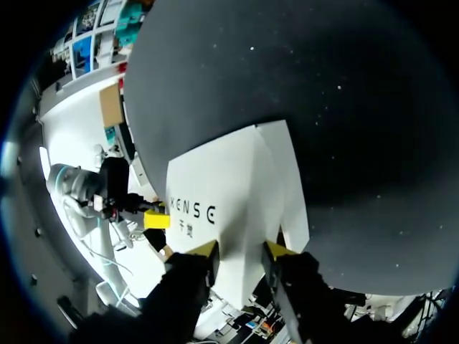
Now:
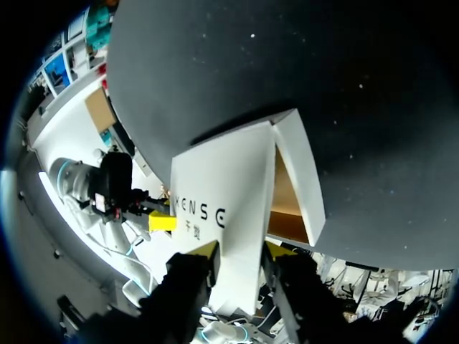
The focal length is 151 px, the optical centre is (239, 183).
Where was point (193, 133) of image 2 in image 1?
[192, 140]
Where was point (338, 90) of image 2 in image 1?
[321, 99]
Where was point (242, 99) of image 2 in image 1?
[238, 108]
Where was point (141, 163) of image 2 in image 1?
[138, 171]
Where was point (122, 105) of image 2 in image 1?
[133, 106]
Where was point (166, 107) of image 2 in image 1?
[171, 112]
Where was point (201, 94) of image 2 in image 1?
[204, 102]
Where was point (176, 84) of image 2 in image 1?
[185, 90]
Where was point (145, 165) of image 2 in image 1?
[141, 174]
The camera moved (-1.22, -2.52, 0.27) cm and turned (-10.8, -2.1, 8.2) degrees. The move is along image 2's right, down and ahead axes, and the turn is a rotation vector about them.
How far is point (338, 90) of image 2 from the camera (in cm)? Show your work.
Match in image 1: (321, 99)
Lens distortion: too large to triangulate
Depth ≈ 7.1 cm
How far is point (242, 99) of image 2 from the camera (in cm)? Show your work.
Match in image 1: (238, 108)
Lens distortion: too large to triangulate
Depth ≈ 12.5 cm
